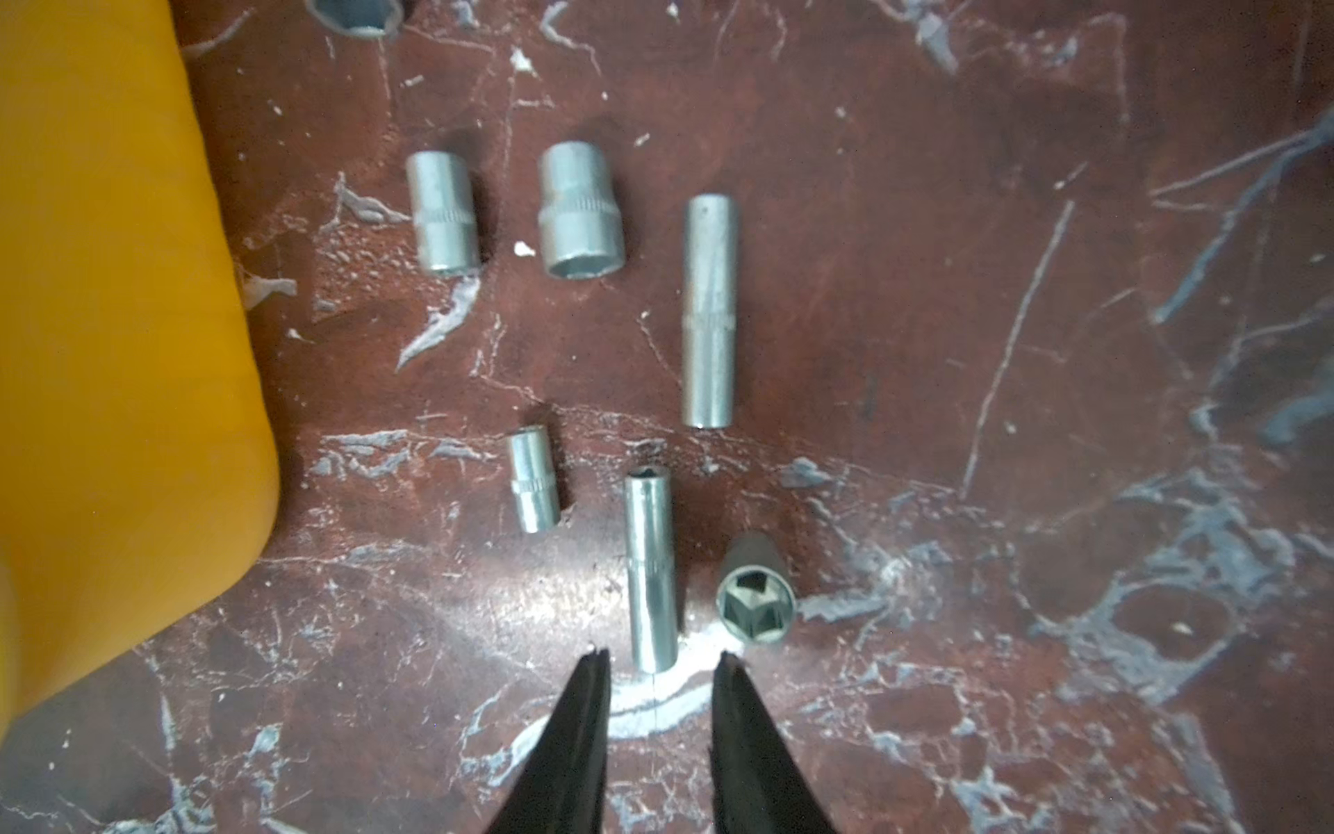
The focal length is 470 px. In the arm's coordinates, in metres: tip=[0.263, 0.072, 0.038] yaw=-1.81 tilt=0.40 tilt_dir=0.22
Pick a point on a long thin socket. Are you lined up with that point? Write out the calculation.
Long thin socket: at (650, 557)
Going straight down, the gripper lands at: (675, 620)
Gap right in the picture ≈ -0.006 m
Gap up in the picture ≈ 0.016 m
Picture right, in the arm's axes = (cos(yaw), sin(yaw)) = (cos(-1.81), sin(-1.81)) = (-0.237, -0.972)
Picture up, in the arm's axes = (-sin(yaw), cos(yaw)) = (0.972, -0.237)
Move = gap right * picture right + gap up * picture up = -0.006 * (-0.237, -0.972) + 0.016 * (0.972, -0.237) = (0.017, 0.002) m
Target = tip + move = (0.263, 0.072) + (0.017, 0.002) = (0.280, 0.074) m
Distance to move = sqrt(0.017^2 + 0.002^2) = 0.017 m
Lined up (within 0.02 m)? 0.017 < 0.02, so yes
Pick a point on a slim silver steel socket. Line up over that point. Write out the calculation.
Slim silver steel socket: at (530, 447)
Going straight down, the gripper lands at: (675, 620)
Gap right in the picture ≈ -0.036 m
Gap up in the picture ≈ 0.040 m
Picture right, in the arm's axes = (cos(yaw), sin(yaw)) = (cos(-1.81), sin(-1.81)) = (-0.237, -0.972)
Picture up, in the arm's axes = (-sin(yaw), cos(yaw)) = (0.972, -0.237)
Move = gap right * picture right + gap up * picture up = -0.036 * (-0.237, -0.972) + 0.040 * (0.972, -0.237) = (0.047, 0.026) m
Target = tip + move = (0.263, 0.072) + (0.047, 0.026) = (0.310, 0.098) m
Distance to move = sqrt(0.047^2 + 0.026^2) = 0.054 m
Lined up already (within 0.02 m)? 0.054 >= 0.02, so no
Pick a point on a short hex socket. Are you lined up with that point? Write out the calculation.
Short hex socket: at (581, 215)
Going straight down, the gripper lands at: (675, 620)
Gap right in the picture ≈ -0.018 m
Gap up in the picture ≈ 0.088 m
Picture right, in the arm's axes = (cos(yaw), sin(yaw)) = (cos(-1.81), sin(-1.81)) = (-0.237, -0.972)
Picture up, in the arm's axes = (-sin(yaw), cos(yaw)) = (0.972, -0.237)
Move = gap right * picture right + gap up * picture up = -0.018 * (-0.237, -0.972) + 0.088 * (0.972, -0.237) = (0.090, -0.003) m
Target = tip + move = (0.263, 0.072) + (0.090, -0.003) = (0.353, 0.069) m
Distance to move = sqrt(0.090^2 + (-0.003)^2) = 0.090 m
Lined up (within 0.02 m)? 0.090 >= 0.02, so no
